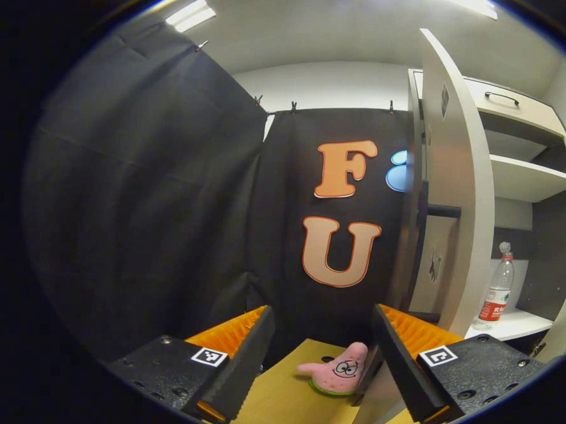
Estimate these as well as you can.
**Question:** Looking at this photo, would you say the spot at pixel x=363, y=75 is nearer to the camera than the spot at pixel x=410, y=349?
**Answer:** No

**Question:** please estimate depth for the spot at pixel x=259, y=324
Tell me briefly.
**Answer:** The spot at pixel x=259, y=324 sits about 118 millimeters away.

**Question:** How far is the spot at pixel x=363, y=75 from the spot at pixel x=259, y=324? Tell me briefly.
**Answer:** My estimate is 1939 millimeters.

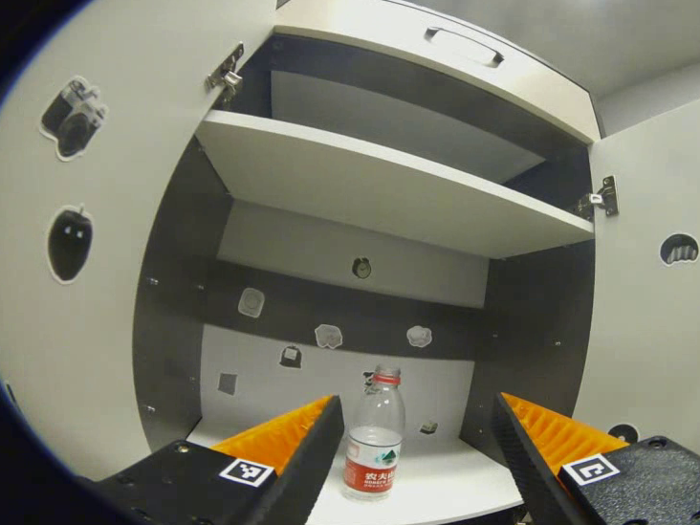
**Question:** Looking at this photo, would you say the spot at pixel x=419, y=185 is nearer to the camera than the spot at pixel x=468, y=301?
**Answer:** Yes

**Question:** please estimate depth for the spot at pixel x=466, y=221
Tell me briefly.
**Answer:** The spot at pixel x=466, y=221 sits about 383 millimeters away.

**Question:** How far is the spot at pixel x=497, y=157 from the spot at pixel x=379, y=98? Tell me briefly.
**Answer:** My estimate is 235 millimeters.

